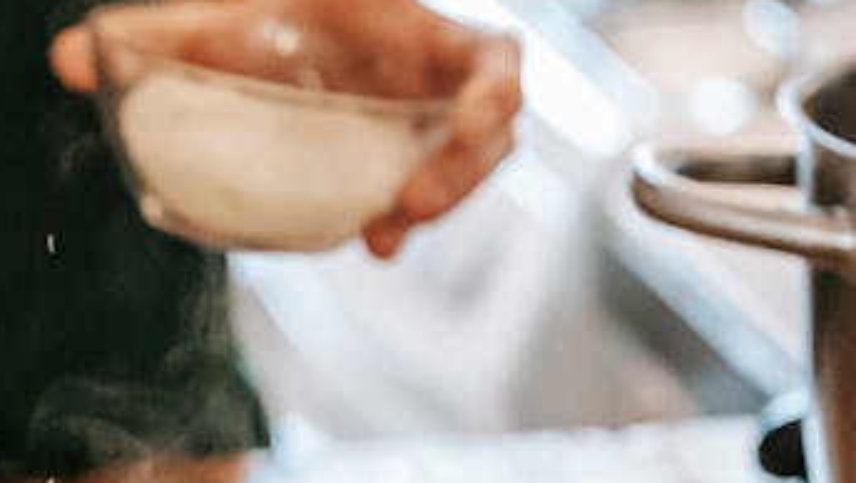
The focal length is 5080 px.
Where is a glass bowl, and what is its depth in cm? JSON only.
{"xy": [257, 140], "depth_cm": 158.0}
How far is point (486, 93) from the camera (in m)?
1.635
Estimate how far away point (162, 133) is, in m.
1.597
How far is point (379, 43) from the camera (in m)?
1.690
